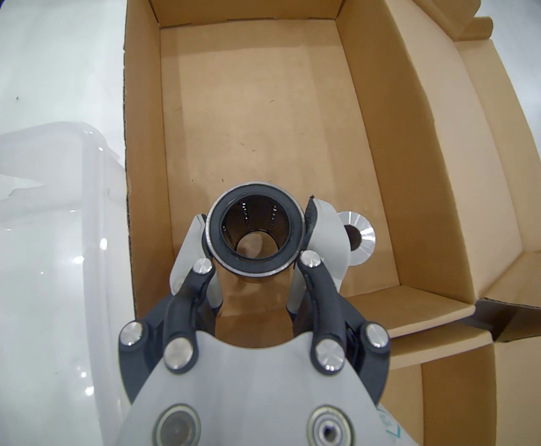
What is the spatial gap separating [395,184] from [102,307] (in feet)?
0.720

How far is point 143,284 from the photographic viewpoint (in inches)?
4.56

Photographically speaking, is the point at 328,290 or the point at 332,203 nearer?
the point at 328,290

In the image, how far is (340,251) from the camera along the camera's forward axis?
0.096 m

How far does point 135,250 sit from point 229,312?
0.097 meters

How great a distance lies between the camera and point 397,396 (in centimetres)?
17.0

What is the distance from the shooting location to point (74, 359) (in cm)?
16.1

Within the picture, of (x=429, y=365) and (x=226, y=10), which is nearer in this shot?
(x=429, y=365)

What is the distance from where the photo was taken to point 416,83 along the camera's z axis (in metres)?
0.145

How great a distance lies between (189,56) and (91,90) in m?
0.109

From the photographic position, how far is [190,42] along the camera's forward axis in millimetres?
206

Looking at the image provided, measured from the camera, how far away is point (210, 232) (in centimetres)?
10.5

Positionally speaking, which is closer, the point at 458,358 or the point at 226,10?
the point at 458,358

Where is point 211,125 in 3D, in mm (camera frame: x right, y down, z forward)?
(-50, -87, 195)

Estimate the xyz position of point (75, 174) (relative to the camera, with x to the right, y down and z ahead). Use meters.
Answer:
(-0.123, -0.027, 0.128)

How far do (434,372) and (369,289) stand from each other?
3.61 inches

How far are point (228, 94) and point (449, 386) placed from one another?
33.0 cm

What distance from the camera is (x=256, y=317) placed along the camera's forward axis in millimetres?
167

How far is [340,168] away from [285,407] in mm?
190

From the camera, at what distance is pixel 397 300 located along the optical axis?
153 mm

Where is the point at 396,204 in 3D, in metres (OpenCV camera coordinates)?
(0.121, -0.010, 0.178)

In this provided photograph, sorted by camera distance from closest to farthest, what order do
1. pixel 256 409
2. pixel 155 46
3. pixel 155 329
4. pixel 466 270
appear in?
1. pixel 256 409
2. pixel 155 329
3. pixel 466 270
4. pixel 155 46

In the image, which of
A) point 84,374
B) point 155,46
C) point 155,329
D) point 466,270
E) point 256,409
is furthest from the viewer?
point 155,46
